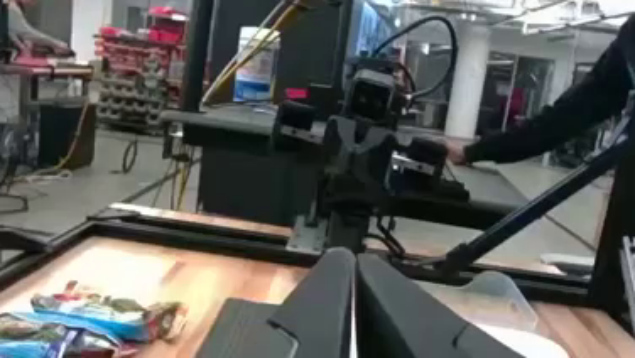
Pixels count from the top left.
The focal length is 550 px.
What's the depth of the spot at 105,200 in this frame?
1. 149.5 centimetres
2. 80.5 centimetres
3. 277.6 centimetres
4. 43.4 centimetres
3.
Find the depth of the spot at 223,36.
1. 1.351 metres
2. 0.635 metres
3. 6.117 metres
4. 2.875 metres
1.
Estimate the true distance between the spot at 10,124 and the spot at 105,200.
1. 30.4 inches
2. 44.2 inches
2.
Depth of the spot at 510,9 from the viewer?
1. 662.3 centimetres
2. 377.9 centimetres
2.
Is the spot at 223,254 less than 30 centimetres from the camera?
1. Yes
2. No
2.
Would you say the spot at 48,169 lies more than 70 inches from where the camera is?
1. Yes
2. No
1.
